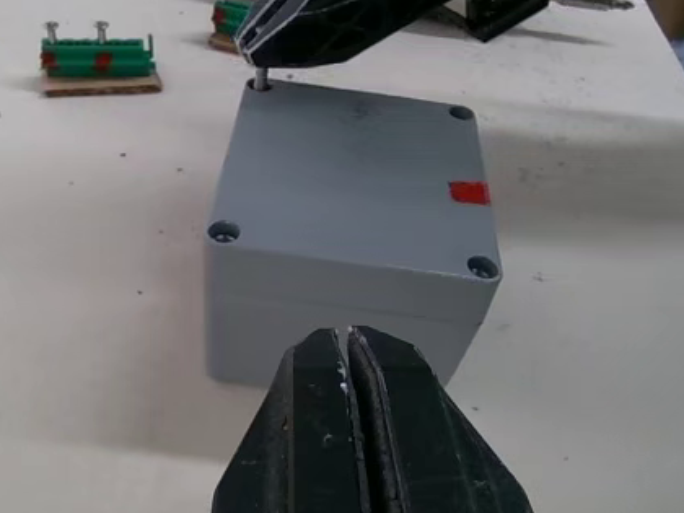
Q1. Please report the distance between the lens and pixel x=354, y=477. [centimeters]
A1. 6.4 centimeters

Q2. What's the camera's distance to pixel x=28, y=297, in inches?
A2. 7.7 inches

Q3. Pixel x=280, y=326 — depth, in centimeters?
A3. 16.4 centimeters

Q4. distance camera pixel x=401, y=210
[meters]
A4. 0.164 meters

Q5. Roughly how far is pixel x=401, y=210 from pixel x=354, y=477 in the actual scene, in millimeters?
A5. 107 millimeters

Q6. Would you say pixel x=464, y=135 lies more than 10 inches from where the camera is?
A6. no

